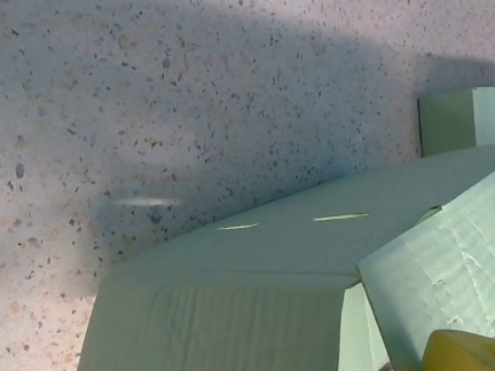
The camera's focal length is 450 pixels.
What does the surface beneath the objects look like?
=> The surface is pale and hard-looking, with many small, dark and brownish speckles.
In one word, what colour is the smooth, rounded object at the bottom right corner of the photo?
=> Yellow
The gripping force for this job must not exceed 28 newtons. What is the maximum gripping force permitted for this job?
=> The maximum gripping force permitted is 28 newtons.
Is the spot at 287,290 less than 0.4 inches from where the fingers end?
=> no
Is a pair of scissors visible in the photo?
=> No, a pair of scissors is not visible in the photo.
